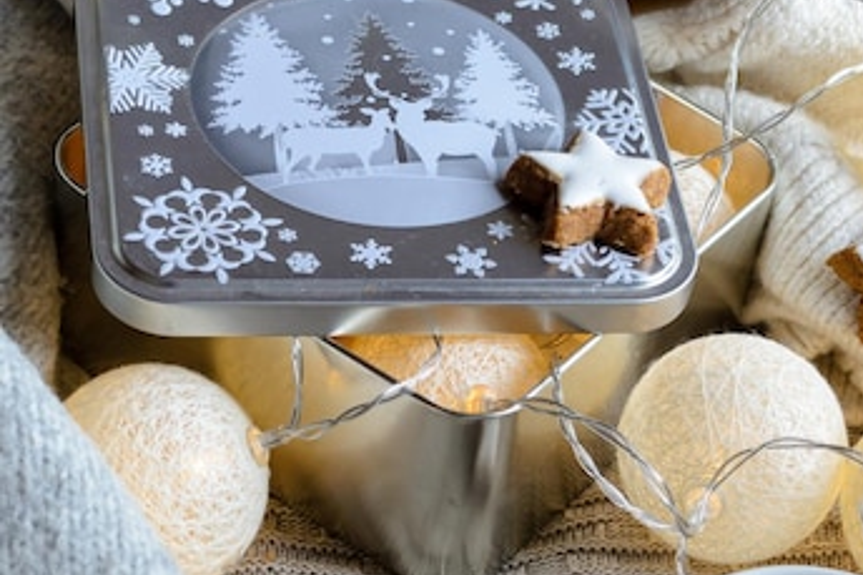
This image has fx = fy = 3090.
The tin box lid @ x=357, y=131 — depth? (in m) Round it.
Approximately 0.88 metres.
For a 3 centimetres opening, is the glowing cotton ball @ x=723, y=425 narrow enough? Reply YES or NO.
NO.
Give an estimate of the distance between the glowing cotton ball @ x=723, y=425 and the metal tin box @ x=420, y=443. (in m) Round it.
Close to 0.08 metres.
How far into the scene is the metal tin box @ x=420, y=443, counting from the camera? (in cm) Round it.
Roughly 86 centimetres from the viewpoint.
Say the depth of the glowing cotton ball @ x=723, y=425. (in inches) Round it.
Estimated at 34 inches.
